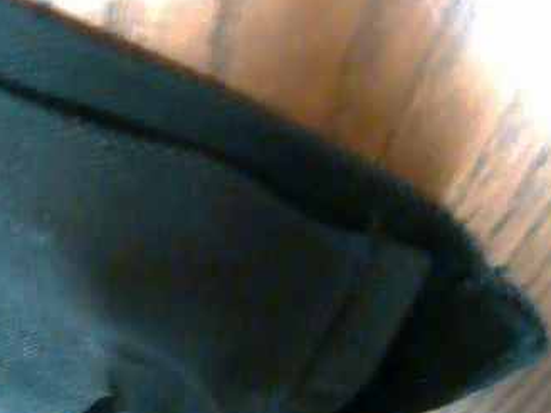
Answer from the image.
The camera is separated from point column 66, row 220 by 7.1 centimetres.
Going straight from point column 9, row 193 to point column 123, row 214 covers 1.5 centimetres.
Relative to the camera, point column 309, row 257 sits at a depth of 7.1 centimetres.
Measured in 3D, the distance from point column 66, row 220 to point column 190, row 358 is 2.9 centimetres.
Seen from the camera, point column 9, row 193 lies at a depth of 6.9 centimetres.
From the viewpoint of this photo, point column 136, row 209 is 6.9 centimetres away.
